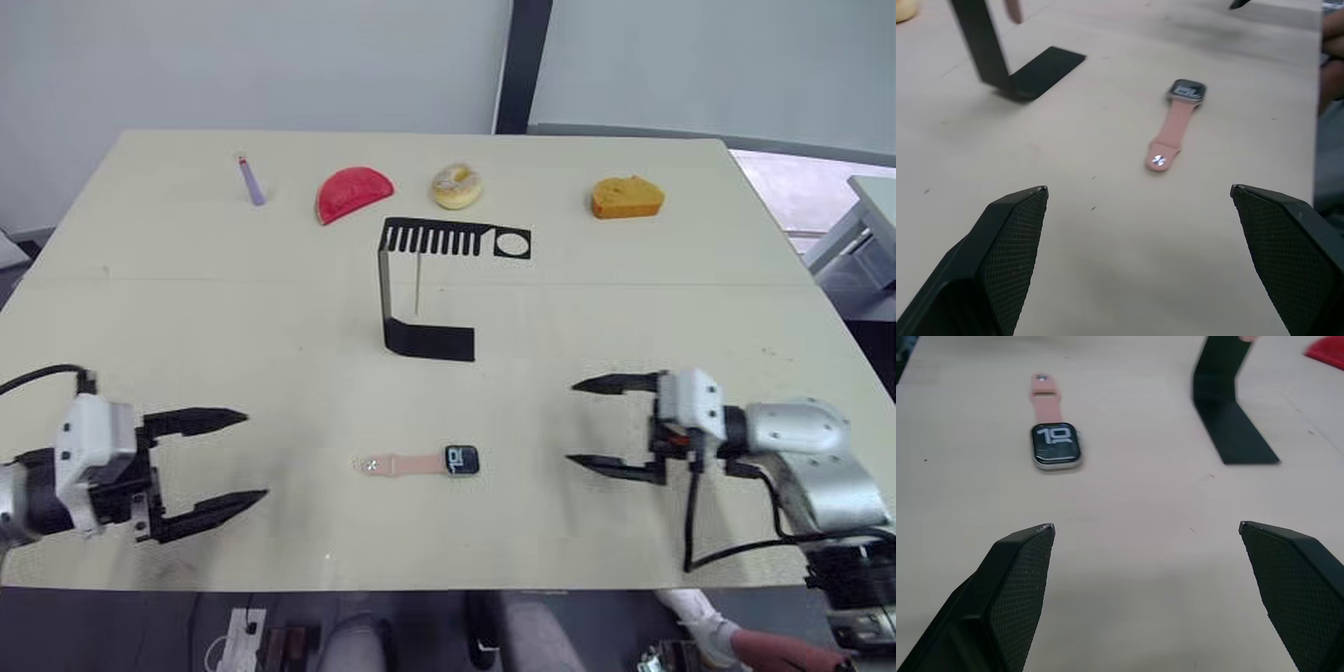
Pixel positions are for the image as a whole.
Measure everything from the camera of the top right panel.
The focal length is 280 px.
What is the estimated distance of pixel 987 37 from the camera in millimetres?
235

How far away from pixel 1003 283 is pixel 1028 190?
38 mm

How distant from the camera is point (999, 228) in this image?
0.214ft

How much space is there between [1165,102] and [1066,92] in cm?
10.8

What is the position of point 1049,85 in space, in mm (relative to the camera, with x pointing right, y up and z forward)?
(-76, 91, 305)

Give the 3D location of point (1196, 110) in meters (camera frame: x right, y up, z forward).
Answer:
(0.079, 0.057, 0.274)

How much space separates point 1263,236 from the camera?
0.08 metres

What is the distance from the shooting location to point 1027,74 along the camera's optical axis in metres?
0.32

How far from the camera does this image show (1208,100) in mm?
284

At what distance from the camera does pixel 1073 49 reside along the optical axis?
36.1 cm

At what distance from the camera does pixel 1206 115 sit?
0.883ft

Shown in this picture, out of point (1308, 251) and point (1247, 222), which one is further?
point (1247, 222)

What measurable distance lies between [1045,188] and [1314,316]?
8.7 cm

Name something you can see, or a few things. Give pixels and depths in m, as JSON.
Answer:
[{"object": "attached strap", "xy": [1170, 135], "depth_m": 0.251}]

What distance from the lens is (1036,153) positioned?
241 mm

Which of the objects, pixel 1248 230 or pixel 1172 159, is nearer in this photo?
pixel 1248 230

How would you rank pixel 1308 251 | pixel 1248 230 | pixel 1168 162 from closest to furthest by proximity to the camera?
pixel 1308 251, pixel 1248 230, pixel 1168 162

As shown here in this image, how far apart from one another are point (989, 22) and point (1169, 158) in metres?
0.19
